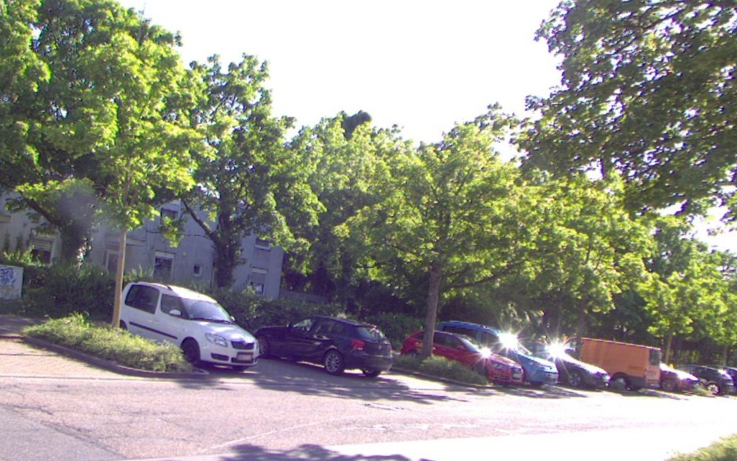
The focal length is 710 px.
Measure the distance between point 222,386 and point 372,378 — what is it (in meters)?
6.91

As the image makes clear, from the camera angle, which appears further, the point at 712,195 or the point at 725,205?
the point at 725,205

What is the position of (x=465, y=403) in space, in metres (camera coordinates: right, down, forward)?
(2.14, 3.76, 16.25)

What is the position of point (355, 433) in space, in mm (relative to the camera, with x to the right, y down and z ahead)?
(-178, 2585, 9298)

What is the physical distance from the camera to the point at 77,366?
12.1 m

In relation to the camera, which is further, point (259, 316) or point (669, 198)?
point (259, 316)

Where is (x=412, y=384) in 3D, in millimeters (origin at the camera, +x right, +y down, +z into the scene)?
(1156, 3975, 19149)

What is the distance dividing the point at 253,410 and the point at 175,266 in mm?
28017

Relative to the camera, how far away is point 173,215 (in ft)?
122

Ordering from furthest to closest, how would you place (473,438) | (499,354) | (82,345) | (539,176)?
(499,354), (82,345), (539,176), (473,438)

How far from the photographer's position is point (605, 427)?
597 inches

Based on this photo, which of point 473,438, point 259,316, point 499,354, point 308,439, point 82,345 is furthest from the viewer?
point 259,316

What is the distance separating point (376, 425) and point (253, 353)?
16.6 ft

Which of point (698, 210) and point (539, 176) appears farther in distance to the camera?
point (539, 176)

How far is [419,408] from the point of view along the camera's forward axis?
1365cm

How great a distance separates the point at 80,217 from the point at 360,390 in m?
12.1

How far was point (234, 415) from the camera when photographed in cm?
928

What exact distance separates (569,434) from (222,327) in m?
7.06

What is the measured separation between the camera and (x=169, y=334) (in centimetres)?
1487

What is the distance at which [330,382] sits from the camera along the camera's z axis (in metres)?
16.4

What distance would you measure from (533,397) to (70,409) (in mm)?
16179

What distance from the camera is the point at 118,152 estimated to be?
13279 mm

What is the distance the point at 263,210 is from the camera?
84.0ft
